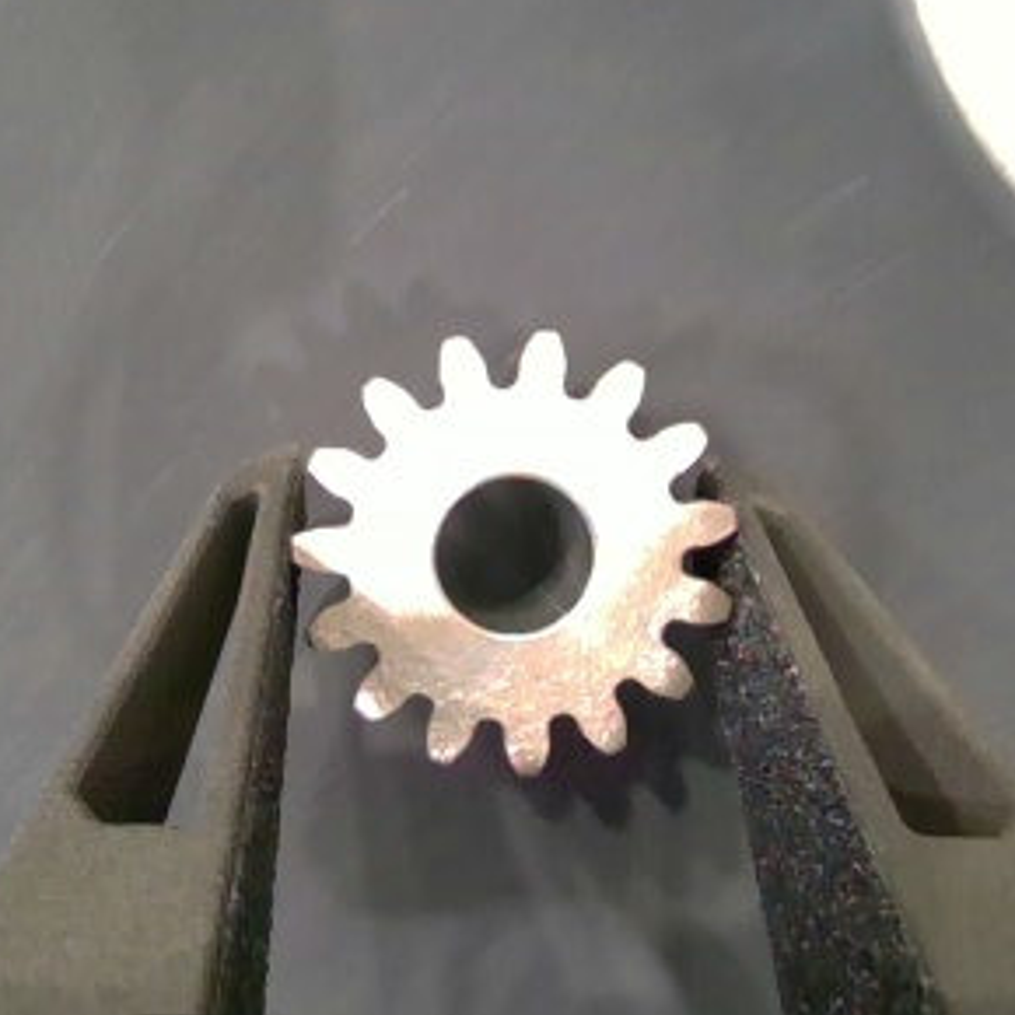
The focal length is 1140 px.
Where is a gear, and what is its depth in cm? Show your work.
Location: (477, 628)
Opposite edges: (514, 383), (514, 768)
Size in the image = 768 - 383 = 385 px
Actual size ≈ 3.8 cm
Depth = focal length · actual size / size in the image = 1140 · 3.8 / 385 = 11.3 cm
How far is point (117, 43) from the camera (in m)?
0.146
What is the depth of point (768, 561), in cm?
10.3
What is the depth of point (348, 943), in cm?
15.0
